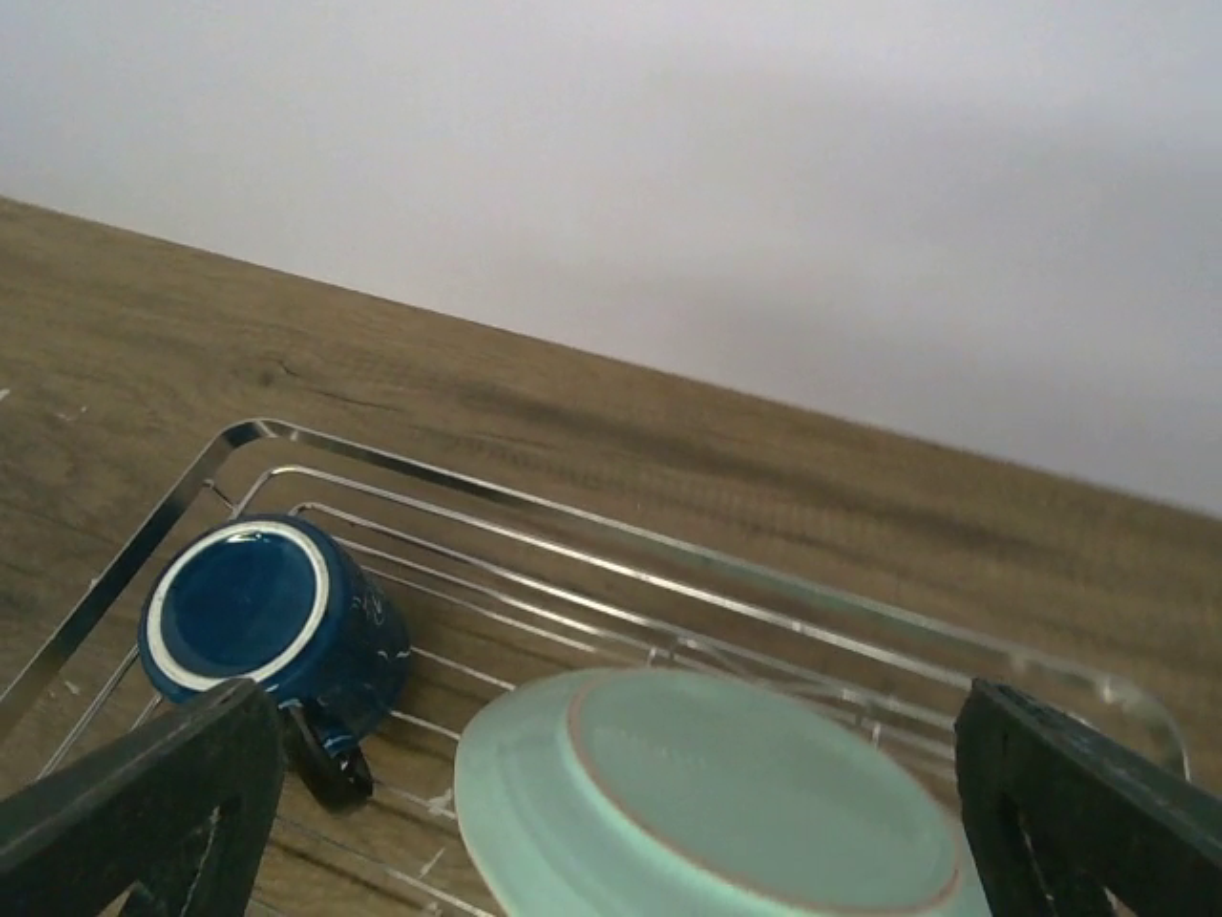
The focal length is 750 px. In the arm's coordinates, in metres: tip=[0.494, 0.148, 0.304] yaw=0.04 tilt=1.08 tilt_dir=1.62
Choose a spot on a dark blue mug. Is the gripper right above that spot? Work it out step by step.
Dark blue mug: at (260, 600)
Going straight down, the gripper lands at: (620, 866)
Offset right in the picture ≈ -0.142 m
Offset up in the picture ≈ 0.098 m
Picture right, in the arm's axes = (cos(yaw), sin(yaw)) = (cos(0.04), sin(0.04)) = (0.999, 0.040)
Picture up, in the arm's axes = (-sin(yaw), cos(yaw)) = (-0.040, 0.999)
Move = offset right × picture right + offset up × picture up = -0.142 × (0.999, 0.040) + 0.098 × (-0.040, 0.999) = (-0.146, 0.092) m
Target = tip + move = (0.494, 0.148) + (-0.146, 0.092) = (0.348, 0.240) m
Length of the move = √((-0.146)² + 0.092²) = 0.173 m
Lined up (within 0.02 m)? 0.173 ≥ 0.02, so no
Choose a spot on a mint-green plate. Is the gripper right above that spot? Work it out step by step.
Mint-green plate: at (621, 791)
Going straight down, the gripper lands at: (620, 866)
Offset right in the picture ≈ 0.000 m
Offset up in the picture ≈ 0.021 m
Picture right, in the arm's axes = (cos(yaw), sin(yaw)) = (cos(0.04), sin(0.04)) = (0.999, 0.040)
Picture up, in the arm's axes = (-sin(yaw), cos(yaw)) = (-0.040, 0.999)
Move = offset right × picture right + offset up × picture up = 0.000 × (0.999, 0.040) + 0.021 × (-0.040, 0.999) = (-0.001, 0.021) m
Target = tip + move = (0.494, 0.148) + (-0.001, 0.021) = (0.493, 0.169) m
Length of the move = √((-0.001)² + 0.021²) = 0.021 m
Lined up (within 0.02 m)? 0.021 ≥ 0.02, so no
